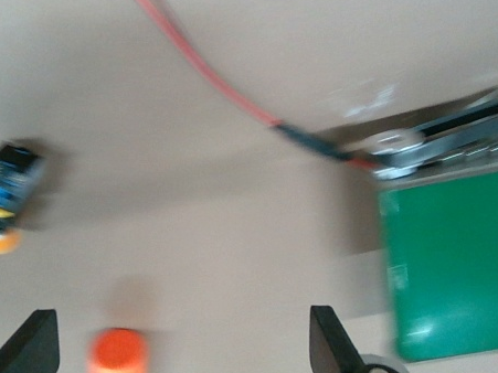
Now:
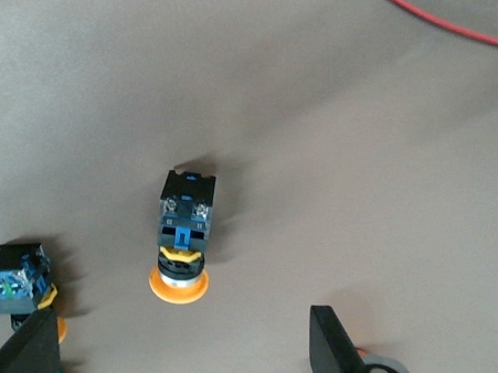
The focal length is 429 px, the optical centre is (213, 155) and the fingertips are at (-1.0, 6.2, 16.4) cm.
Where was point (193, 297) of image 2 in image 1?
out of view
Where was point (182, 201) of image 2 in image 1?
[8, 167]
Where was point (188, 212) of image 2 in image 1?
[10, 177]
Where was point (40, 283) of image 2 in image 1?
out of view
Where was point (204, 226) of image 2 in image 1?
[21, 193]
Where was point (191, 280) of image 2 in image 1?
out of view
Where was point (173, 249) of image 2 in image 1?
out of view
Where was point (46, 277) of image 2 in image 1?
out of view
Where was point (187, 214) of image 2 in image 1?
[8, 179]
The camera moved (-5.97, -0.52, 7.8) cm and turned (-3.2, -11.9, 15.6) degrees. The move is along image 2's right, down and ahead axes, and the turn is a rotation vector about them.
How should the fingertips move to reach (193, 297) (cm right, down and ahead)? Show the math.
Match in image 1: out of view, so can't triangulate
Estimated depth ≈ 27.2 cm
Right of the camera = (x - centre x) × depth / focal length = (193 - 213) × 27.2 / 429 = -1.3 cm
Down from the camera = (y - centre y) × depth / focal length = (297 - 155) × 27.2 / 429 = 9.0 cm
Offset = (right, down, depth) - fingertips = (-1.3, 9.0, 27.2) - (-1.0, 6.2, 16.4) = (-0.3, 2.8, 10.8) cm
Between the fingers? no
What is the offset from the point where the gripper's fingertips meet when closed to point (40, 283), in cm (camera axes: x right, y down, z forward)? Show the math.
Match in image 1: out of view, so can't triangulate
Estimated depth ≈ 29.1 cm
Right of the camera = (x - centre x) × depth / focal length = (40 - 213) × 29.1 / 429 = -11.7 cm
Down from the camera = (y - centre y) × depth / focal length = (283 - 155) × 29.1 / 429 = 8.7 cm
Offset = (right, down, depth) - fingertips = (-11.7, 8.7, 29.1) - (-1.0, 6.2, 16.4) = (-10.7, 2.5, 12.7) cm
Between the fingers? no
